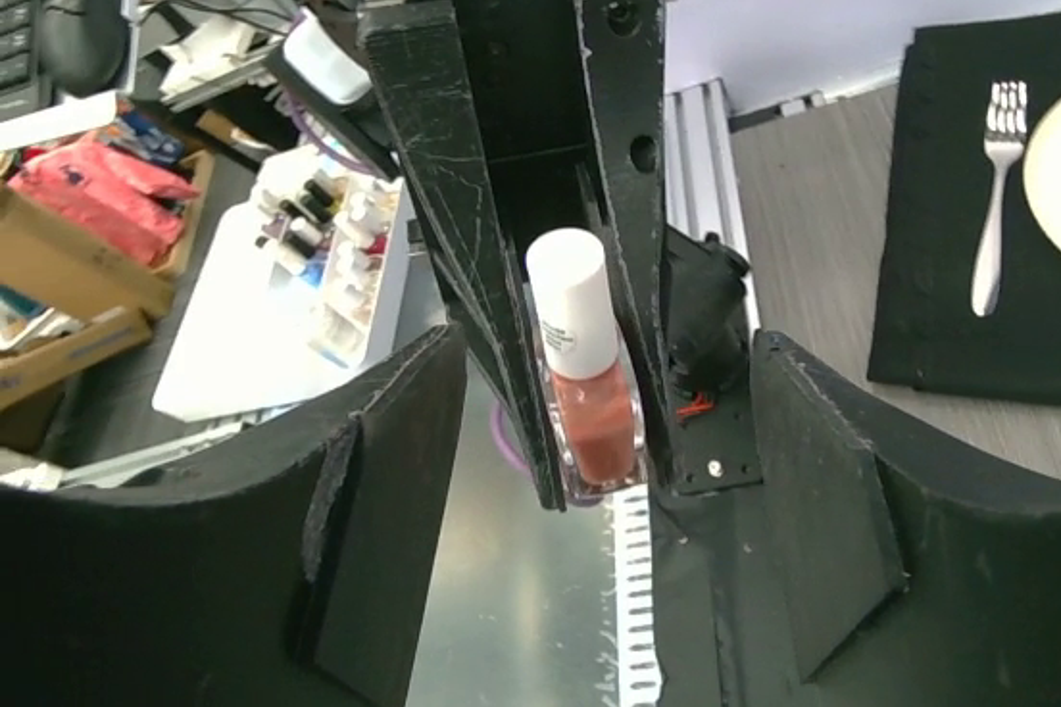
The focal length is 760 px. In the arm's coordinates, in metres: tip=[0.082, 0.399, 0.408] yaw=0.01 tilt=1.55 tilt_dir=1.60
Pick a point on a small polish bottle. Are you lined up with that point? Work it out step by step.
Small polish bottle: at (566, 262)
Going straight down, the gripper lands at: (603, 343)
Offset right in the image ≈ -0.001 m
Offset up in the image ≈ 0.009 m
Image right, in the arm's axes = (cos(yaw), sin(yaw)) = (cos(0.01), sin(0.01)) = (1.000, 0.010)
Image up, in the arm's axes = (-sin(yaw), cos(yaw)) = (-0.010, 1.000)
Move = offset right × image right + offset up × image up = -0.001 × (1.000, 0.010) + 0.009 × (-0.010, 1.000) = (-0.001, 0.009) m
Goal = tip + move = (0.082, 0.399) + (-0.001, 0.009) = (0.081, 0.408) m
Distance to move = √((-0.001)² + 0.009²) = 0.009 m
Lined up (within 0.02 m)? 0.009 < 0.02, so yes
